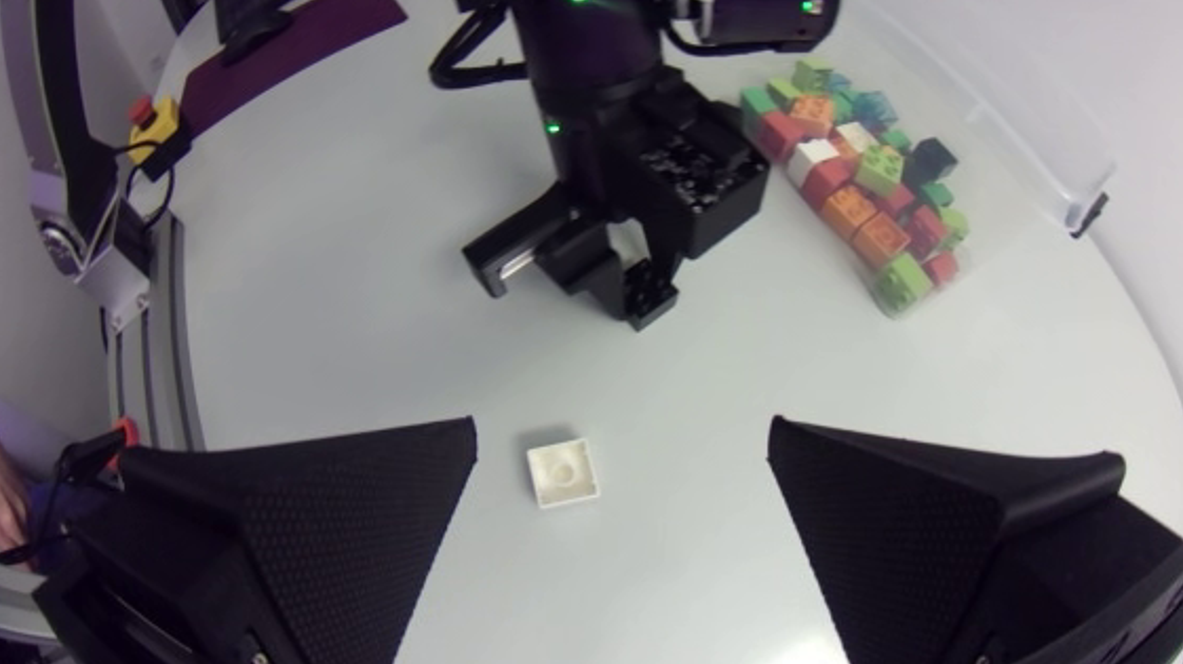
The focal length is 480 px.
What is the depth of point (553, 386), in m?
0.28
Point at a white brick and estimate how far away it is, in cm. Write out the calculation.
Position in the image: (564, 469)
Edges: (533, 480), (593, 466)
Size in the image = √((593 - 533)² + (480 - 466)²) = 62 px
Physical size ≈ 3.2 cm
Distance from the camera = focal length · physical size / size in the image = 480 · 3.2 / 62 = 24.8 cm
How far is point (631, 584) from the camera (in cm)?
22.5
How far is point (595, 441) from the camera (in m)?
0.26
